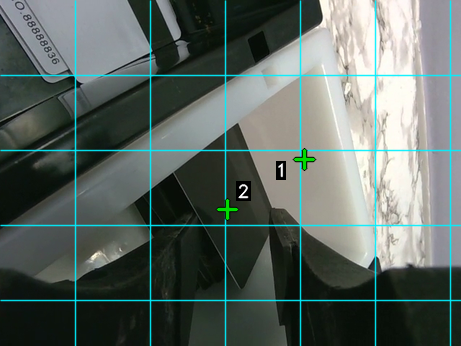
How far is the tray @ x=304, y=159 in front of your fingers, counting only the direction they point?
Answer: 17 mm
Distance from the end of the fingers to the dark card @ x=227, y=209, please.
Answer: 13 mm
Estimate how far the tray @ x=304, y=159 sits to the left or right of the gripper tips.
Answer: 32 mm to the right
